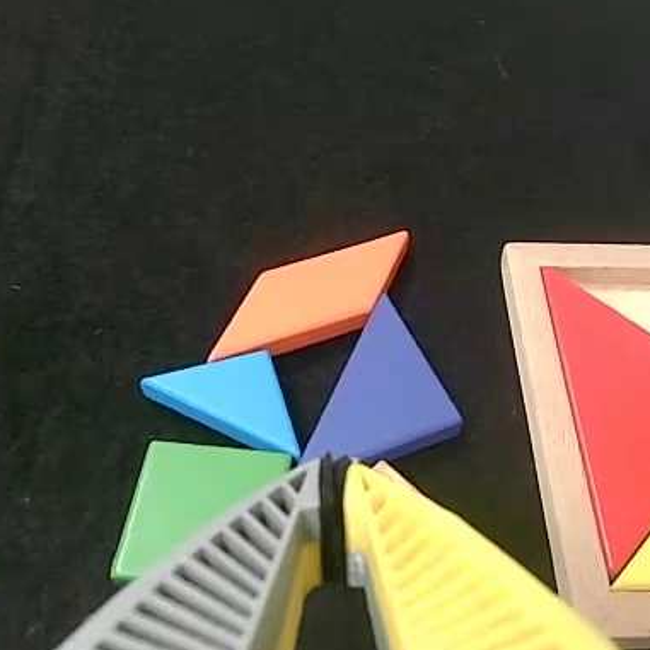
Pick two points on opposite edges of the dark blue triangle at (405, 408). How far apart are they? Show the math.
Actual size ≈ 3.2 cm
Edge pixels: (341, 375), (455, 433)
Size in the image = sqrt((455 - 341)^2 + (433 - 375)^2) = 128 px
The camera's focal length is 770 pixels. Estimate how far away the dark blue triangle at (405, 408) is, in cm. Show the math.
Depth = focal length * actual size / size in the image = 770 * 3.2 / 128 = 19.2 cm
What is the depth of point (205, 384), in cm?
19.4
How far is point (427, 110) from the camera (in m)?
0.274
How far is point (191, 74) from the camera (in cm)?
27.6
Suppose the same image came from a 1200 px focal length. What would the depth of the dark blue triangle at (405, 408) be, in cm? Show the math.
Depth = focal length * actual size / size in the image = 1200 * 3.2 / 128 = 30.0 cm
